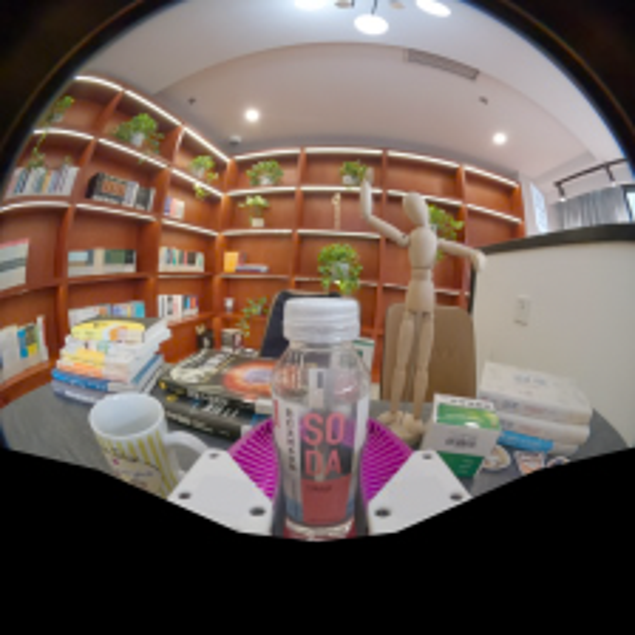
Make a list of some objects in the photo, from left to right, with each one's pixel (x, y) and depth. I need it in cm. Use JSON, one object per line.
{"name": "book", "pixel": [211, 372], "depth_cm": 37.0}
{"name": "wooden bookshelf", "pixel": [225, 231], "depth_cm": 225.6}
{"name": "green potted plant", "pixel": [256, 205], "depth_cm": 220.4}
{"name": "green potted plant", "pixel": [256, 307], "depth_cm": 238.5}
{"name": "green potted plant", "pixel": [265, 174], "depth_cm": 209.0}
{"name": "green potted plant", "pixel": [338, 265], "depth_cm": 209.3}
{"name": "green potted plant", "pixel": [352, 171], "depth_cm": 197.9}
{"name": "wooden mannequin figure", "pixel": [420, 242], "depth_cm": 26.2}
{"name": "green potted plant", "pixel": [446, 228], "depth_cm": 186.3}
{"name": "brown chair", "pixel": [452, 367], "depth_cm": 85.5}
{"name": "green and white box", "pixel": [463, 432], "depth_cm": 20.4}
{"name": "white wall outlet", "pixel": [523, 304], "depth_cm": 64.8}

